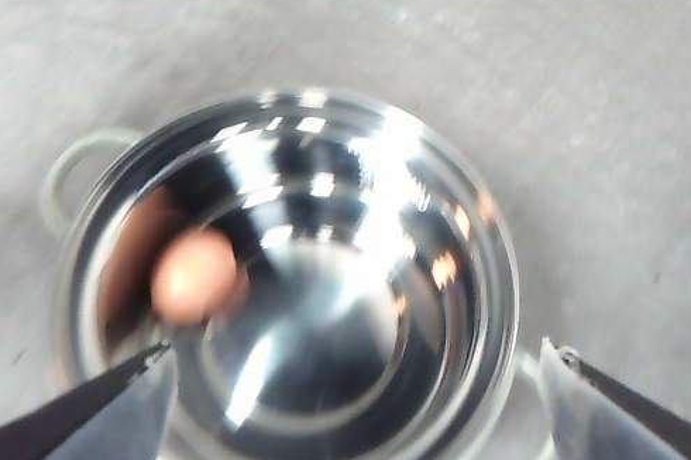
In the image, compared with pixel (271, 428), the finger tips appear higher.
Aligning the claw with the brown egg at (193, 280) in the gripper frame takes 10.1 centimeters to the left and 8.5 centimeters down.
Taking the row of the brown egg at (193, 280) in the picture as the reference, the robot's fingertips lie below it.
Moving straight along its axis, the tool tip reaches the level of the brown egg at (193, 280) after 22.0 centimeters.
